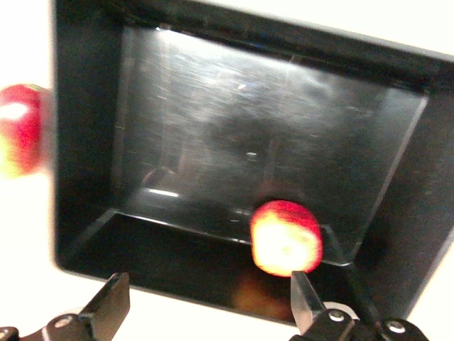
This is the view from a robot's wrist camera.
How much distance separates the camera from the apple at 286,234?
10.3 inches

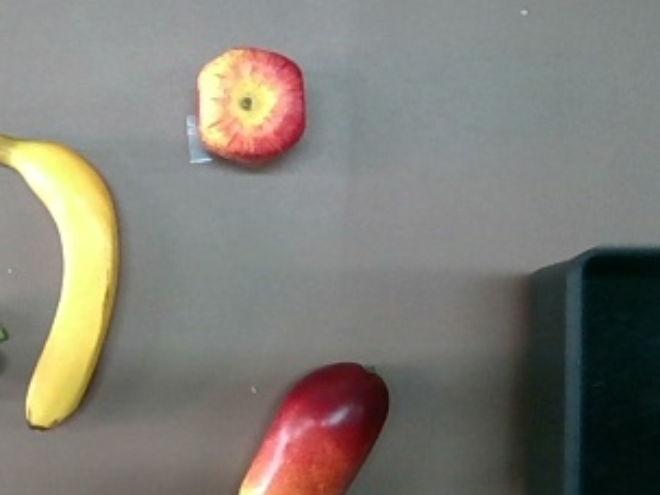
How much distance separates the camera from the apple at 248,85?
18.9 inches

